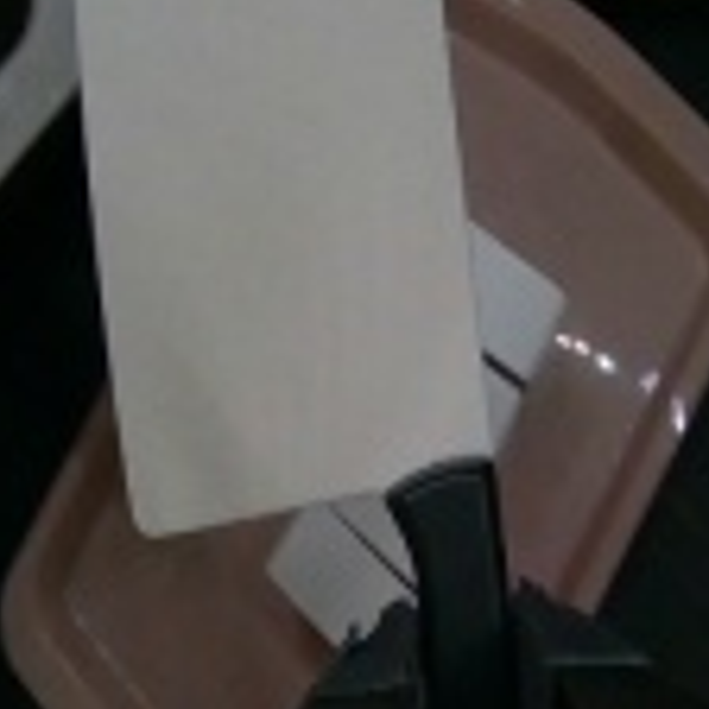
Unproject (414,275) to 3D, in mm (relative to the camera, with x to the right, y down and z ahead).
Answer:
(7, -7, 125)

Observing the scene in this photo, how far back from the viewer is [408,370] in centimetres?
12.4

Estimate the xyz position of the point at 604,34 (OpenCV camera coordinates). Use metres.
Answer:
(0.081, -0.077, 0.332)

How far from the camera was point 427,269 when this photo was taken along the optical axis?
0.124 m

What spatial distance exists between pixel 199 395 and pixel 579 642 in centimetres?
5.2

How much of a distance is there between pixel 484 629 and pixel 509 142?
233mm

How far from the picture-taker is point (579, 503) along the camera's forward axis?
1.019 feet

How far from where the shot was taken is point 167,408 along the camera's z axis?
0.414 feet

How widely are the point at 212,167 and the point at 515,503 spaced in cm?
20.6

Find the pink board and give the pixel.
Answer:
(655, 262)

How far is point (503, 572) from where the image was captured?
0.404 ft

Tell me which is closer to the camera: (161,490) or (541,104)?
(161,490)

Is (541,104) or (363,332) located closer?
(363,332)

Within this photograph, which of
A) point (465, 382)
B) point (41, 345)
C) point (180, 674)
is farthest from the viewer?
point (41, 345)

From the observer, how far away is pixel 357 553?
0.284m

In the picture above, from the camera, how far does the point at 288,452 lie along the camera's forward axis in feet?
0.409

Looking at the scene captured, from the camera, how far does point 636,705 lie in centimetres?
10.0

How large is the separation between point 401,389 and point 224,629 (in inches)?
8.35
